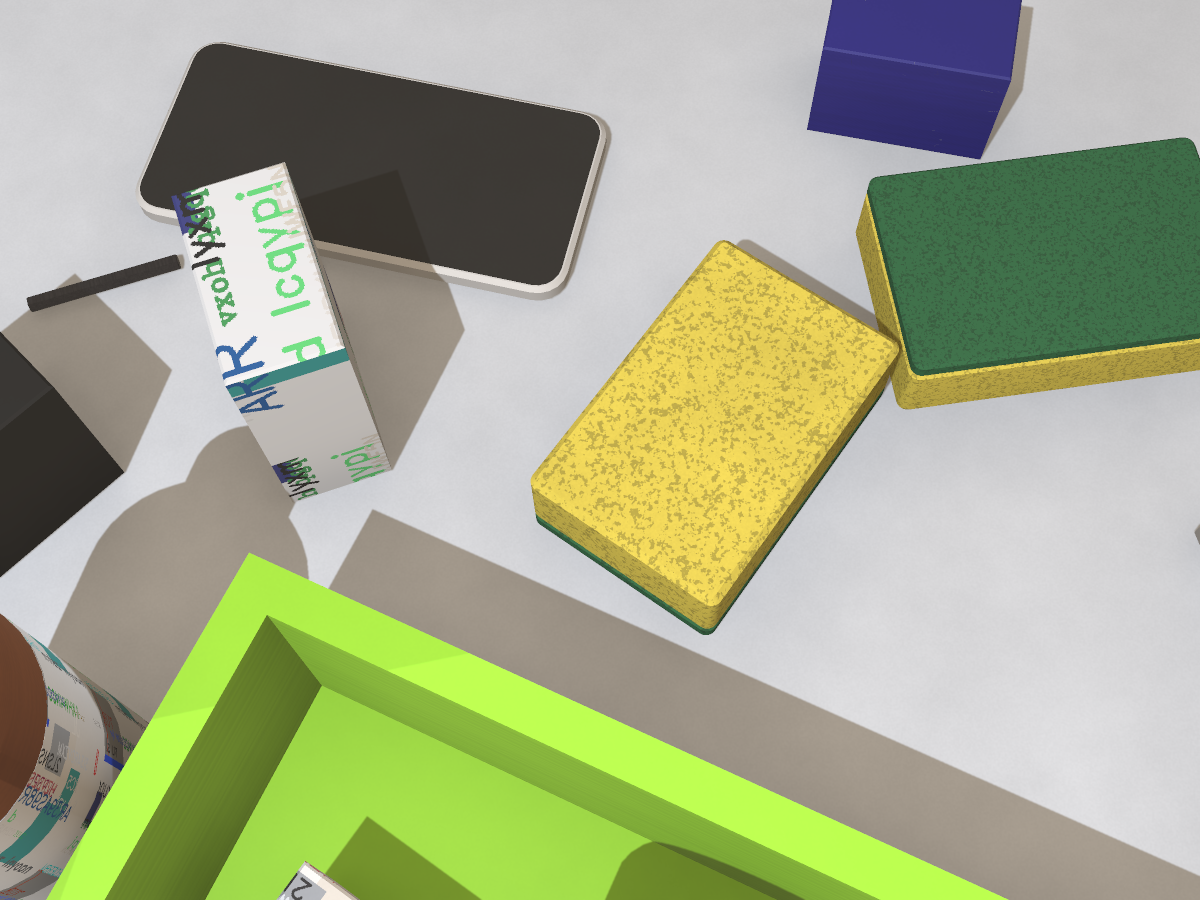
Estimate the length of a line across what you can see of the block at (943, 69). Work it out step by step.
True span ≈ 5.9 cm
Endpoints: (823, 49), (1010, 81)
Span in the image = sqrt((1010 - 823)^2 + (81 - 49)^2) = 190 px
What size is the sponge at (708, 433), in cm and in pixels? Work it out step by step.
True span ≈ 10.3 cm
Endpoints: (610, 571), (810, 290)
Span in the image = sqrt((810 - 610)^2 + (571 - 290)^2) = 345 px
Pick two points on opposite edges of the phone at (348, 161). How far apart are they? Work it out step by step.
True span ≈ 14.8 cm
Endpoints: (163, 123), (587, 212)
Span in the image = sqrt((587 - 163)^2 + (212 - 123)^2) = 433 px
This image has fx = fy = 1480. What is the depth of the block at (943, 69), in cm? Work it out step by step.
Distance = focal length * true span / span in the image = 1480 * 5.9 / 190 = 46.0 cm
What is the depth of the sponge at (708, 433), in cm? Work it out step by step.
Distance = focal length * true span / span in the image = 1480 * 10.3 / 345 = 44.2 cm
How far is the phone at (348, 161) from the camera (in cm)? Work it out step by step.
Distance = focal length * true span / span in the image = 1480 * 14.8 / 433 = 50.6 cm
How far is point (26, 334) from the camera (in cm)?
47.9
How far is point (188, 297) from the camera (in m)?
0.483
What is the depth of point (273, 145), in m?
0.496
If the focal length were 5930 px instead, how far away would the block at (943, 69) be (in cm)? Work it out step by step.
Distance = focal length * true span / span in the image = 5930 * 5.9 / 190 = 184.1 cm
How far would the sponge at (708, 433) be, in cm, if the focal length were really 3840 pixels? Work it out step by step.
Distance = focal length * true span / span in the image = 3840 * 10.3 / 345 = 114.6 cm
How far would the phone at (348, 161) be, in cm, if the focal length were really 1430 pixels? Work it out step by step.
Distance = focal length * true span / span in the image = 1430 * 14.8 / 433 = 48.9 cm
